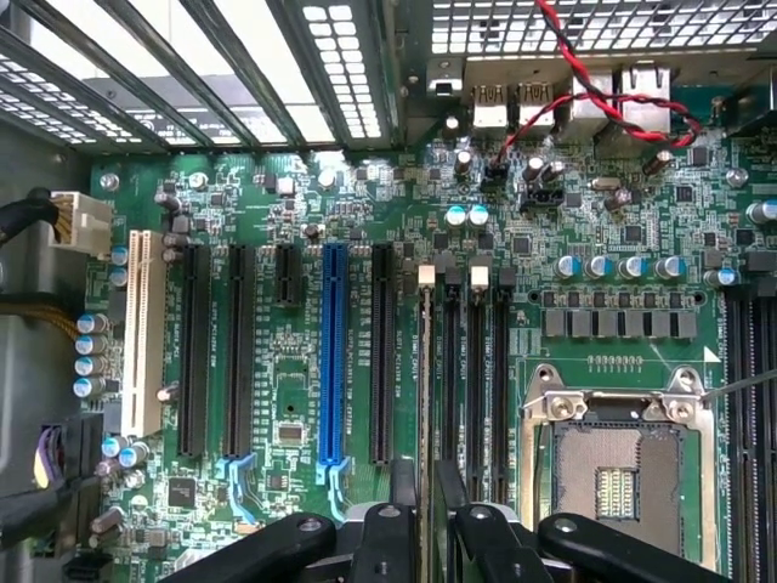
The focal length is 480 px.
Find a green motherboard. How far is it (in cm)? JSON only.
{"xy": [616, 334], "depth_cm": 19.2}
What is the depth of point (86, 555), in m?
0.205
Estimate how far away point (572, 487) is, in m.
0.193
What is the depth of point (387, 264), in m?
0.197
